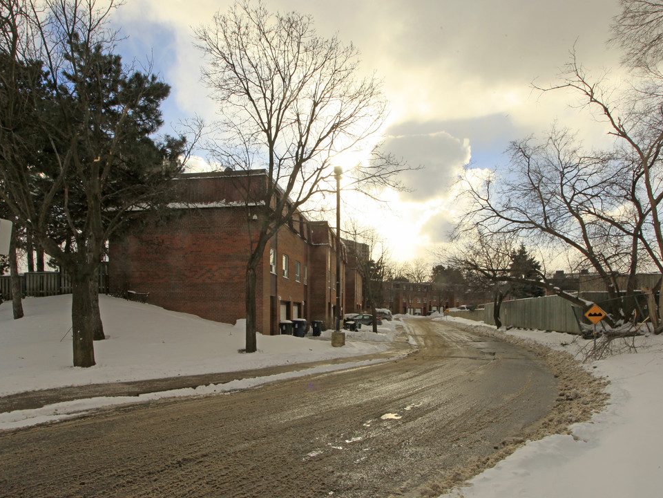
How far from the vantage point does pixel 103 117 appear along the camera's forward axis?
42.4ft

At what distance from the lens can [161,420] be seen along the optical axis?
651cm

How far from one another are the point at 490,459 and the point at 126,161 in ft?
50.3

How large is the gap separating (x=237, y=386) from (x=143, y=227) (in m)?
11.4

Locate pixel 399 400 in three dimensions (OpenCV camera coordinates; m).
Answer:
(1.26, 2.80, 8.14)

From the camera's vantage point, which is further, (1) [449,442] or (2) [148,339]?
(2) [148,339]

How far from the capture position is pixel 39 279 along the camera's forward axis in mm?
21757

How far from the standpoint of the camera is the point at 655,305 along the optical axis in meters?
15.4

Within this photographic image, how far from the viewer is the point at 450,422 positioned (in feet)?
21.6

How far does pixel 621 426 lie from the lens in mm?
5708

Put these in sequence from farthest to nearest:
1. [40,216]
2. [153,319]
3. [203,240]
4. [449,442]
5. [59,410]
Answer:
[203,240]
[153,319]
[40,216]
[59,410]
[449,442]

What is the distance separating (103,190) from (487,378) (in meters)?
15.0

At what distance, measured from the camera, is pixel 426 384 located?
9.99 meters

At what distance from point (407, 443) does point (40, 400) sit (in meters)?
6.66

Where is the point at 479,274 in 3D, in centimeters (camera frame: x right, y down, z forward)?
(881, 154, 2608)

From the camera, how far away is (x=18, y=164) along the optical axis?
10.7 m

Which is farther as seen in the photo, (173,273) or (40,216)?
(173,273)

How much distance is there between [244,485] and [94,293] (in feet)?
47.5

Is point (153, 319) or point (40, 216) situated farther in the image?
point (153, 319)

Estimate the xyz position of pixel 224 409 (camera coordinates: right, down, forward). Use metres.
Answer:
(-1.76, 2.64, 7.28)

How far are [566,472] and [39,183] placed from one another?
16.4 m

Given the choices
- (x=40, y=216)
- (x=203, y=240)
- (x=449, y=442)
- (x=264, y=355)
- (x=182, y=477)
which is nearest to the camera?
(x=182, y=477)

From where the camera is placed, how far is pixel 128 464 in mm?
4623
